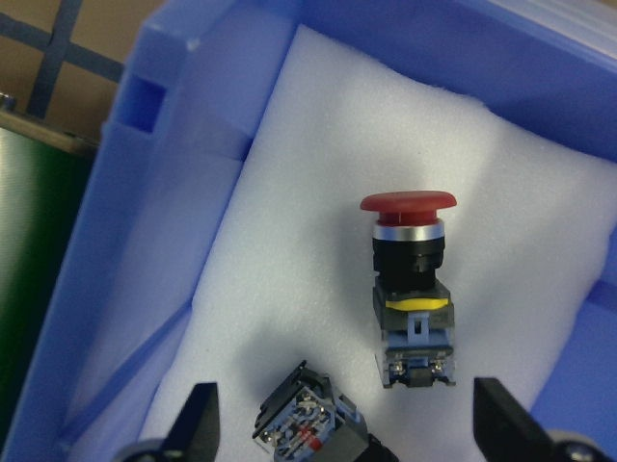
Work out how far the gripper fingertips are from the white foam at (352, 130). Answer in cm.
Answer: About 11.4 centimetres
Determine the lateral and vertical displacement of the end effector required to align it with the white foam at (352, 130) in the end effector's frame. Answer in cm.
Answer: Right: 0.7 centimetres / up: 9.8 centimetres
